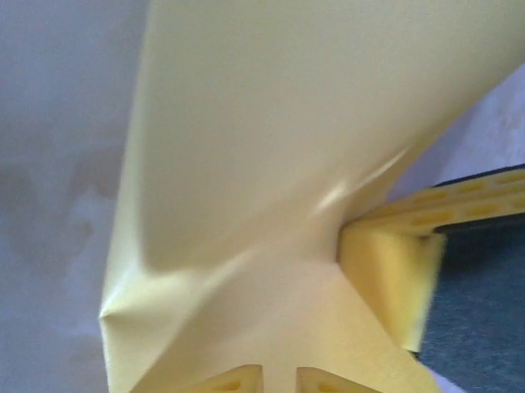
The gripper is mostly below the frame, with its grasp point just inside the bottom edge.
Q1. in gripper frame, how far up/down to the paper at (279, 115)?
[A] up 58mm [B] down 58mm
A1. A

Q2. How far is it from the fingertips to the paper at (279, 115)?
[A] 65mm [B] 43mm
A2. A

